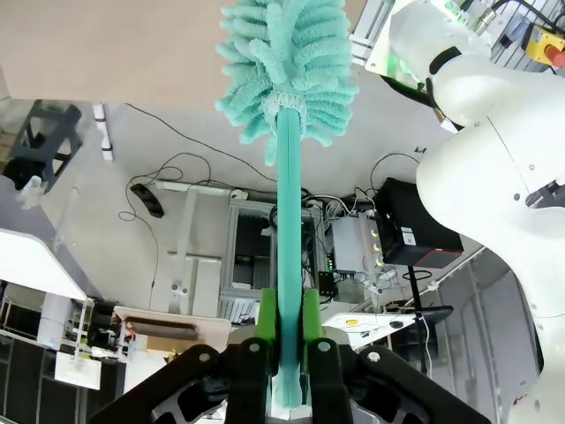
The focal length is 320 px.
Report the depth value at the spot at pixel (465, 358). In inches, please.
118.6 in
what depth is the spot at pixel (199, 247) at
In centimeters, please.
268.6 cm
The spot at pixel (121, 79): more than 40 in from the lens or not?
no
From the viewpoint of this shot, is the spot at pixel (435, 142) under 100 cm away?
no
